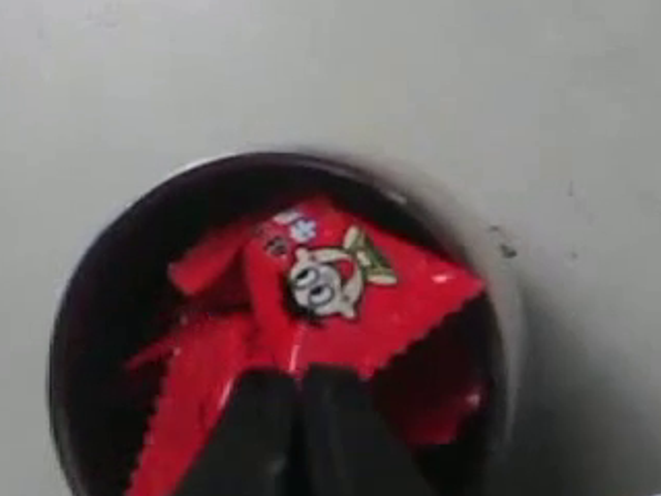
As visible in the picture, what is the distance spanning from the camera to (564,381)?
21.8cm

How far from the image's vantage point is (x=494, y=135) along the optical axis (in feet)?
0.724

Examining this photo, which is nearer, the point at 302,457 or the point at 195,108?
the point at 302,457

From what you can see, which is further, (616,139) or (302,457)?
(616,139)

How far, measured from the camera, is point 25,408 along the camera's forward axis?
0.781ft

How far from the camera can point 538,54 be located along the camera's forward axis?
0.719 feet

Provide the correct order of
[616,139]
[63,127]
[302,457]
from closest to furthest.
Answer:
1. [302,457]
2. [616,139]
3. [63,127]

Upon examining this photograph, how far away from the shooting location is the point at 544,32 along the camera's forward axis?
219 mm

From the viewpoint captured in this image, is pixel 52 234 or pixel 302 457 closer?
pixel 302 457

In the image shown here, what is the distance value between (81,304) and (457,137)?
9.9 cm

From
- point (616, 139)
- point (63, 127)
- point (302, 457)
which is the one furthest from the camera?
point (63, 127)

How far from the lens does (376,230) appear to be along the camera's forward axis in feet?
0.491

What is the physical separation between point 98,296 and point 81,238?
0.082 meters

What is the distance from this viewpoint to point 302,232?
6.00 inches

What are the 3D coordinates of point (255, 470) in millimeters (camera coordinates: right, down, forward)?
(-7, 20, 92)

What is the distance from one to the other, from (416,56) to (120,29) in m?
0.070

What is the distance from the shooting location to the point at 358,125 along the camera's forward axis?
0.741 ft

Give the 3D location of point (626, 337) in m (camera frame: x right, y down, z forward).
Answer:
(0.062, 0.018, 0.216)

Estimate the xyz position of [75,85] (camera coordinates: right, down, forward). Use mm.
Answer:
(-60, -38, 237)

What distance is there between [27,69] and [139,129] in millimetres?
32

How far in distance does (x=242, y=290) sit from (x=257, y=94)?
0.084 metres

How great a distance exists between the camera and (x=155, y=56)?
0.234 meters

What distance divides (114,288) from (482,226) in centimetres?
9.0
